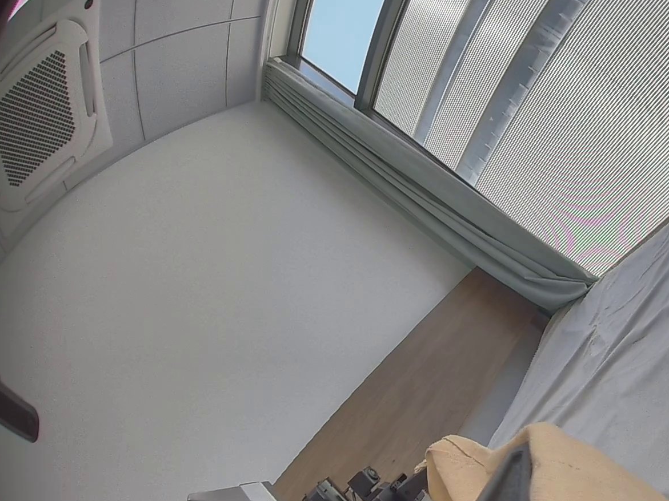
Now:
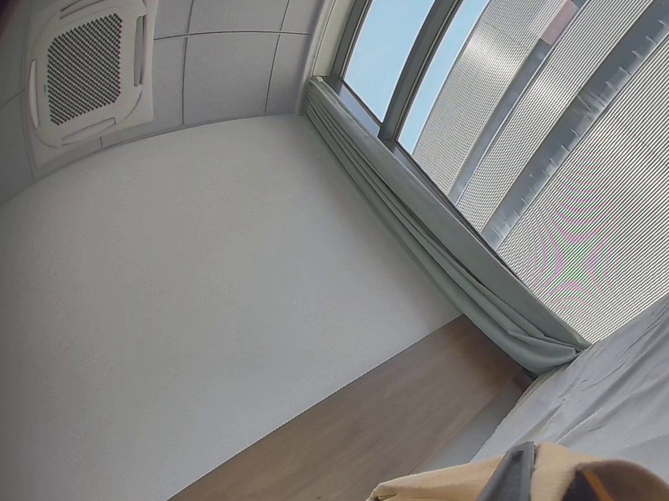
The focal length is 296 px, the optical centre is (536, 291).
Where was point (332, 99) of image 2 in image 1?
[297, 77]
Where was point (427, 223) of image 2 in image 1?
[427, 187]
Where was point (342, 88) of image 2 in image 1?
[302, 64]
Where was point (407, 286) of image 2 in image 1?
[415, 250]
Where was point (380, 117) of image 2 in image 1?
[351, 87]
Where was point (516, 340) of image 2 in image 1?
[531, 283]
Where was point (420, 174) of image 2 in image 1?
[404, 137]
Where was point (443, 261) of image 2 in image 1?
[449, 220]
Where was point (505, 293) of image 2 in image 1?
[515, 242]
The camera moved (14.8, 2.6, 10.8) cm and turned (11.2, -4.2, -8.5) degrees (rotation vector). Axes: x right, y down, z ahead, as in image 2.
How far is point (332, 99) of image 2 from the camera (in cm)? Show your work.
Match in image 1: (297, 77)
Lens distortion: too large to triangulate
Depth by eye: about 144.9 cm
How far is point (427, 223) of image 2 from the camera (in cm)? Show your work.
Match in image 1: (427, 187)
Lens distortion: too large to triangulate
Depth by eye: about 132.0 cm
